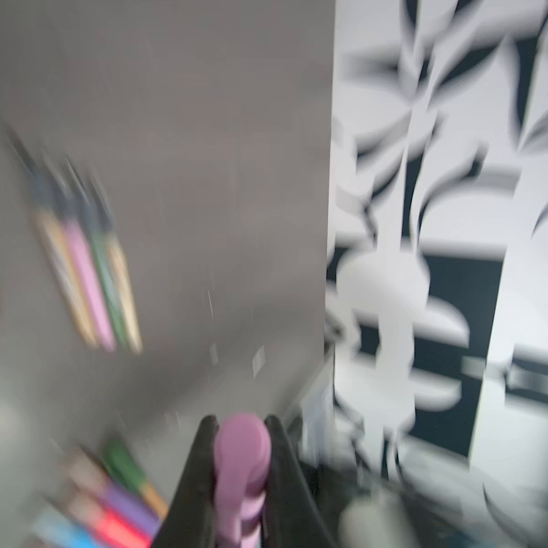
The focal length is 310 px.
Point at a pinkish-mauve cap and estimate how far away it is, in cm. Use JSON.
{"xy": [241, 455], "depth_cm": 6.7}
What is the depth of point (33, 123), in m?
0.177
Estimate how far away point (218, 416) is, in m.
0.371
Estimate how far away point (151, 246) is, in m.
0.258
